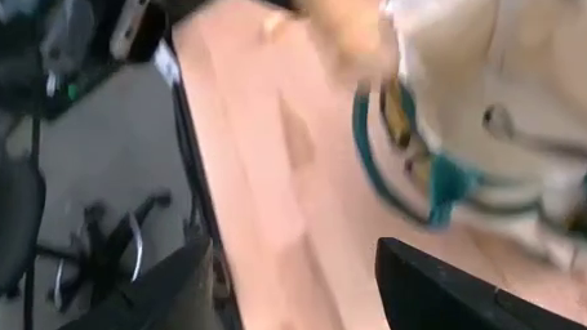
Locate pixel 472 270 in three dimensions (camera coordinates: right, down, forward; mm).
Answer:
(140, 83, 336)

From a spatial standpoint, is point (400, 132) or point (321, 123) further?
point (321, 123)

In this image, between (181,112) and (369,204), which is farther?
(181,112)

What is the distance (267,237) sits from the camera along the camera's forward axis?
0.43 meters

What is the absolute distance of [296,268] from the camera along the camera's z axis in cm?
40.2

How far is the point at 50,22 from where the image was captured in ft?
9.47

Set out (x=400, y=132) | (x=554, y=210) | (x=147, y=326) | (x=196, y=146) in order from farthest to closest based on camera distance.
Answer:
1. (x=196, y=146)
2. (x=400, y=132)
3. (x=554, y=210)
4. (x=147, y=326)

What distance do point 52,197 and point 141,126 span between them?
26.14 inches

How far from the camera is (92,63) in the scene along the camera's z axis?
0.22 meters

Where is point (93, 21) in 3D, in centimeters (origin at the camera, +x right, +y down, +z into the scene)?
(-10.2, -7.3, 20.7)

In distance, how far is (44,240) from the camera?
2.00 metres

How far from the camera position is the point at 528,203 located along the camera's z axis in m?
0.22

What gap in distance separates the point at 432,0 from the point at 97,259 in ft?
5.27

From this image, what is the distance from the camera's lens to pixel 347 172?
42.1 centimetres

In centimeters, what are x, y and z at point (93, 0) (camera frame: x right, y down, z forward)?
(-10.1, -8.3, 20.5)

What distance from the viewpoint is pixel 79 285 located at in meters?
1.63

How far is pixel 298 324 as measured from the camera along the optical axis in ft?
1.24

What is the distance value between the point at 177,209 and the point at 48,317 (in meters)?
0.82

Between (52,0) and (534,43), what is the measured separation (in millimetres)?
3396

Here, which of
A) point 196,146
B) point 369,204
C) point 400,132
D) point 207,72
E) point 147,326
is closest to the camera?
point 147,326

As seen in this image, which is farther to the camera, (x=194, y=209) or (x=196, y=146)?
(x=196, y=146)

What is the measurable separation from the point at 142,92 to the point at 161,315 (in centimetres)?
221.4

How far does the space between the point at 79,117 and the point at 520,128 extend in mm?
2418
